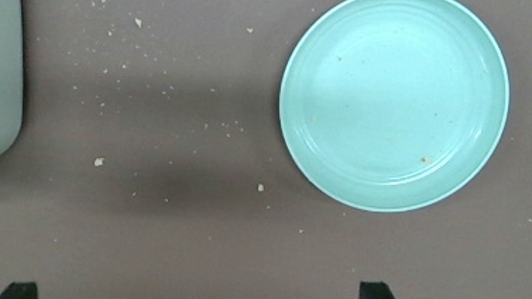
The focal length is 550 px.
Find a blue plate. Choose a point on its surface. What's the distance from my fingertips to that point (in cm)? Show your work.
Where the fingertips would meet: pixel (200, 294), depth ≈ 16.4 cm
Blue plate: pixel (394, 88), depth ≈ 48.8 cm
Forward = object depth - fingertip depth = 48.8 - 16.4 = 32.4 cm
Right of the fingertips ≈ 15.3 cm
Down from the fingertips ≈ -6.2 cm
Straight-line distance = sqrt(forward^2 + right^2 + down^2) = sqrt(32.4^2 + 15.3^2 + (-6.2)^2) = 36.4 cm
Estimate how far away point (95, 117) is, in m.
0.498
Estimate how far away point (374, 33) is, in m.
0.478
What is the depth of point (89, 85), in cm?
49.2
